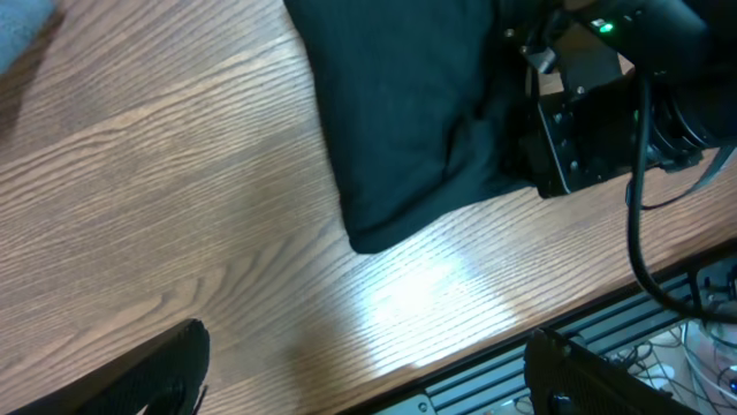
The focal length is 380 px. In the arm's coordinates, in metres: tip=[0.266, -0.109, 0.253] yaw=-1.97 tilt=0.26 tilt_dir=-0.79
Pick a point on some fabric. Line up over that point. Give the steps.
Fabric: at (418, 73)
Going straight down, the gripper lands at: (341, 185)
Gap right in the image ≈ 0.066 m
Gap up in the image ≈ 0.097 m
Image right, in the arm's axes = (cos(yaw), sin(yaw)) = (cos(-1.97), sin(-1.97)) = (-0.389, -0.921)
Image up, in the arm's axes = (-sin(yaw), cos(yaw)) = (0.921, -0.389)
Move = gap right × image right + gap up × image up = 0.066 × (-0.389, -0.921) + 0.097 × (0.921, -0.389) = (0.064, -0.099) m
Goal = tip + move = (0.266, -0.109) + (0.064, -0.099) = (0.330, -0.208) m
Length of the move = √(0.064² + (-0.099)²) = 0.118 m
Lined up to begin with (within 0.02 m)? 0.118 ≥ 0.02, so no
